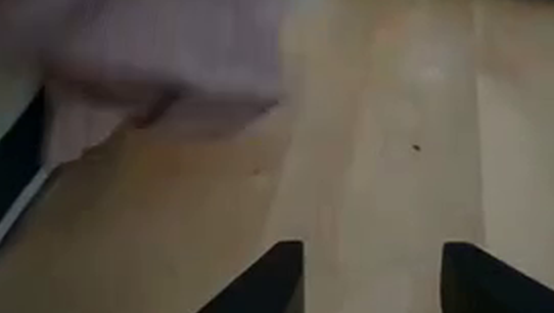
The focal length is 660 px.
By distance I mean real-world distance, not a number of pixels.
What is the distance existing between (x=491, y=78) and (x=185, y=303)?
32.0 cm

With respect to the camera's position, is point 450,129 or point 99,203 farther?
point 450,129

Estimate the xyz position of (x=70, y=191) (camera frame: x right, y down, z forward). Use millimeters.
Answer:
(-119, 20, 390)

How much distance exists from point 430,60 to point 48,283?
34.3 centimetres

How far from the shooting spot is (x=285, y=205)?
393mm

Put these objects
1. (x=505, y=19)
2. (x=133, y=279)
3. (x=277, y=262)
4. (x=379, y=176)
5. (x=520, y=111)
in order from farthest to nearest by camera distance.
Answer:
(x=505, y=19) → (x=520, y=111) → (x=379, y=176) → (x=133, y=279) → (x=277, y=262)

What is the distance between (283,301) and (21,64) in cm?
24.4

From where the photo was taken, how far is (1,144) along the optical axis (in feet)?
0.985

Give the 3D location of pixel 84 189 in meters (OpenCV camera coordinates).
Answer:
(-0.111, 0.019, 0.393)

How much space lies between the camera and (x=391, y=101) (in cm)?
48.7

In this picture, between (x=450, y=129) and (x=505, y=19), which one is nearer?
(x=450, y=129)

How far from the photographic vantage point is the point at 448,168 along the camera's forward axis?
16.97 inches

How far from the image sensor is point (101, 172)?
0.405m

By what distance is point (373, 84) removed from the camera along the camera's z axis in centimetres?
50.3

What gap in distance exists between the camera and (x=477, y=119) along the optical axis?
47.6cm

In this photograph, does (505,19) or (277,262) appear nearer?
(277,262)

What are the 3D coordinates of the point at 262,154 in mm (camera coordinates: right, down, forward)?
(-9, -1, 430)

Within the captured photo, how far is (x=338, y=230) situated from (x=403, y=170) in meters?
0.073

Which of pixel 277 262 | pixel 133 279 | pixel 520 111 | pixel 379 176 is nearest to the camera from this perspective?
pixel 277 262

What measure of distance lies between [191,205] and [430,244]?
0.459 ft

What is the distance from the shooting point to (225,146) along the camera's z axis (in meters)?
0.433

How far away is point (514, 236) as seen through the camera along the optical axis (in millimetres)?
385

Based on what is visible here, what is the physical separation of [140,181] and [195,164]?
3.6cm
